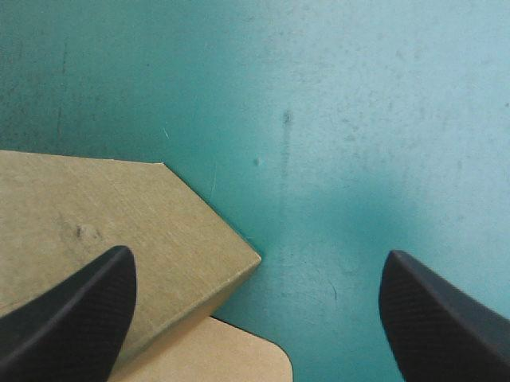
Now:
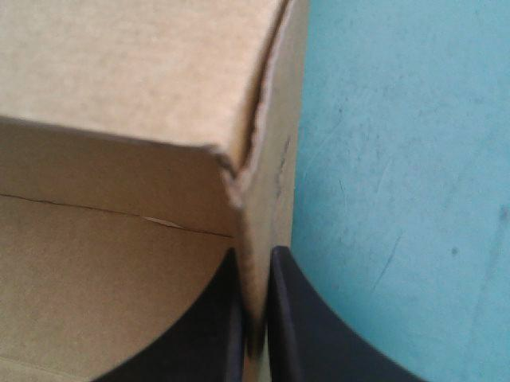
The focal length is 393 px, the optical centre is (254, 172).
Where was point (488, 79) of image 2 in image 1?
out of view
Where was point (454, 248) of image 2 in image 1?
[254, 158]
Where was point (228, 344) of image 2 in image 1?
on the gripper
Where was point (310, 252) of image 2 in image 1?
hidden
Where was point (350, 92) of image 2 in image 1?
[151, 46]
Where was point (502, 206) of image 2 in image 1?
[283, 111]
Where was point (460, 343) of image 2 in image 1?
[271, 231]
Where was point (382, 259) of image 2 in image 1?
[205, 183]
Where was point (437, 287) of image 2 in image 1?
[248, 193]
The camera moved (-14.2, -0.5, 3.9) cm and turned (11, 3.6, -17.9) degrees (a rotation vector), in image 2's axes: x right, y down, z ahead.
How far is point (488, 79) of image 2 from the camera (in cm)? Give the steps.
In image 1: out of view, so can't triangulate
Depth ≈ 26.2 cm
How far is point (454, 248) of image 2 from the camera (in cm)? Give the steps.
In image 1: (254, 158)
Lens distortion: small
With the camera's turn undone = (254, 158) rotated by (-11, -3.6, 17.9) degrees = (222, 230)
Disparity in x = 222 − 454 = -232 px
Pixels from centre = 222 − 254 = -32 px
Depth = (focal length × move right − pixels from centre × move ahead) / disparity = (393 × (-14.2) − (-32) × 3.9) / (-232) = (-5580.6 − (-124.8)) / (-232) = -5455.8 / (-232) = 23.5 cm
